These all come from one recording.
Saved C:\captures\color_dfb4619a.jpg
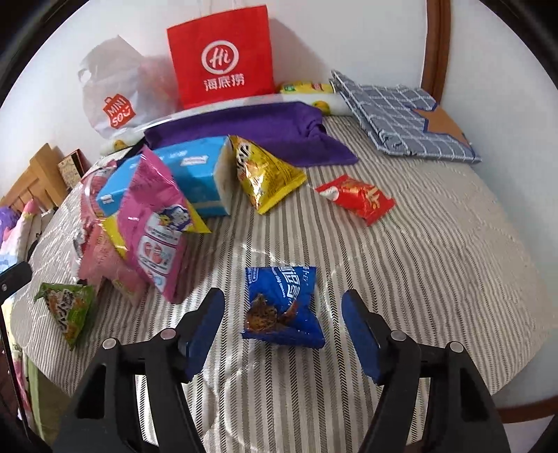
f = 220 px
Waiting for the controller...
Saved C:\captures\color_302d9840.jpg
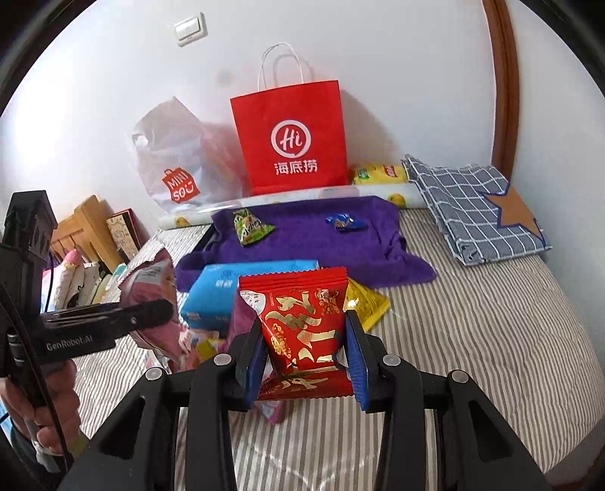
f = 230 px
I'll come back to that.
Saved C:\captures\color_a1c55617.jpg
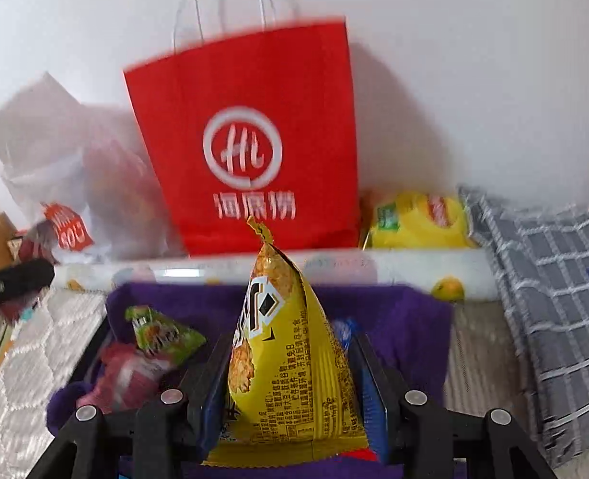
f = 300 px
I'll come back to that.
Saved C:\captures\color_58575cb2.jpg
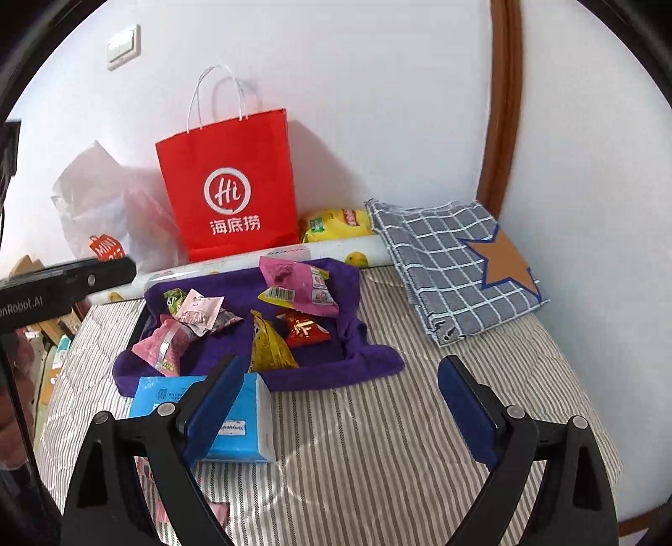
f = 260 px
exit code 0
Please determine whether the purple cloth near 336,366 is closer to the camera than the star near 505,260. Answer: Yes
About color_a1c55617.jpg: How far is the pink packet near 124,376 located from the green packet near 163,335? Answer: 6.4 cm
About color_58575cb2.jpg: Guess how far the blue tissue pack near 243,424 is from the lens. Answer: 19.0 cm
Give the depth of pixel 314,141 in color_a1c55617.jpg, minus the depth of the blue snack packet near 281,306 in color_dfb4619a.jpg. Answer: 12.2 cm
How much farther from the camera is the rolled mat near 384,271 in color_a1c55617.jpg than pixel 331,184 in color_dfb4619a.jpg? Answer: 6.4 cm
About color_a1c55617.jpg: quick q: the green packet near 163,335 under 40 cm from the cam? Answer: Yes
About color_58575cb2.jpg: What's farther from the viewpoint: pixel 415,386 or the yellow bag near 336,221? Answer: The yellow bag near 336,221
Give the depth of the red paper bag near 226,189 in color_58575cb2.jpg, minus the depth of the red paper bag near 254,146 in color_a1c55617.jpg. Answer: 10.2 cm
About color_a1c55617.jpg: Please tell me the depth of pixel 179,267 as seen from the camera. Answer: 31.8 cm
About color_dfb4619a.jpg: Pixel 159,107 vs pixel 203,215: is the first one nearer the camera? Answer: No
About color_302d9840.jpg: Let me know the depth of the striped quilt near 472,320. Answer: 22.9 cm
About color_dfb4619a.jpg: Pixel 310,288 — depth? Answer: 15.2 cm
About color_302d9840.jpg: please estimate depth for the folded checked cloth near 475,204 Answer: 37.6 cm
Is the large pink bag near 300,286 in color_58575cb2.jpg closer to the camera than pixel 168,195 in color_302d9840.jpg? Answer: Yes
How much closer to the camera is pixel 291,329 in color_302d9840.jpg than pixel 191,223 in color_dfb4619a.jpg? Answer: 5.1 cm
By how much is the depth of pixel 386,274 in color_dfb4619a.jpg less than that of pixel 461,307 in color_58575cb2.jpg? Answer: 18.3 cm
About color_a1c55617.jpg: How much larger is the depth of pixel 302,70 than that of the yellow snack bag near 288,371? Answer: 13.5 cm
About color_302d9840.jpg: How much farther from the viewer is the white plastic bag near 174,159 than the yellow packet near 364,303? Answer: 17.8 cm
